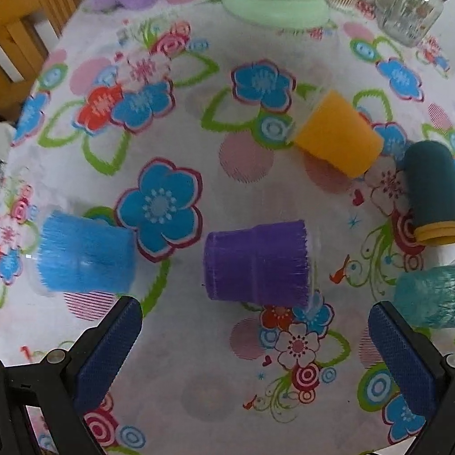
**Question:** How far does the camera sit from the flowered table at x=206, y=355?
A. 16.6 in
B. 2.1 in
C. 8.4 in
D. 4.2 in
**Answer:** C.

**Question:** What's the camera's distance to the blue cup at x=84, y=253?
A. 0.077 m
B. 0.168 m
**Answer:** B.

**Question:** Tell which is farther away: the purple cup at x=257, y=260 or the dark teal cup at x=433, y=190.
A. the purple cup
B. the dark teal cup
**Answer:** B.

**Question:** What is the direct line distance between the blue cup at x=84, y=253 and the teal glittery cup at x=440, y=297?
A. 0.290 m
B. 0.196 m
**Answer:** A.

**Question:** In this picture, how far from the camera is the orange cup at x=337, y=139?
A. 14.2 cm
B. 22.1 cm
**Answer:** B.

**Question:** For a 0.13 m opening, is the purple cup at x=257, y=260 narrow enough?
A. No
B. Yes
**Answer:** B.

